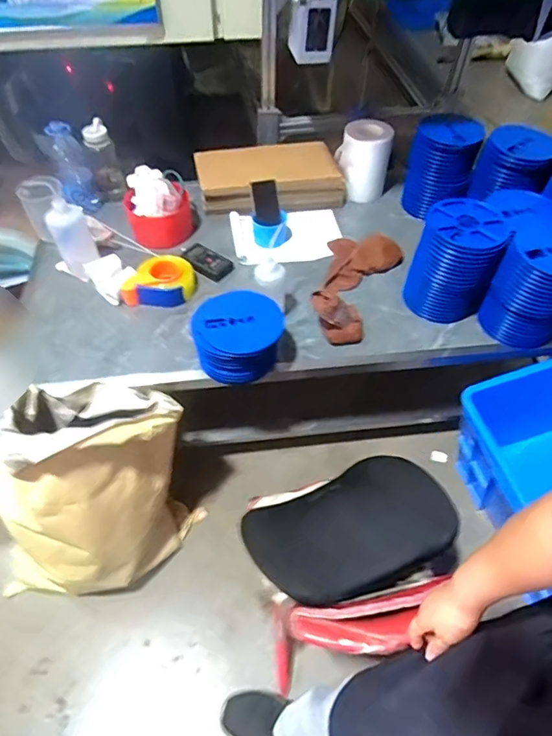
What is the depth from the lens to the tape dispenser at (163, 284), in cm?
122.0
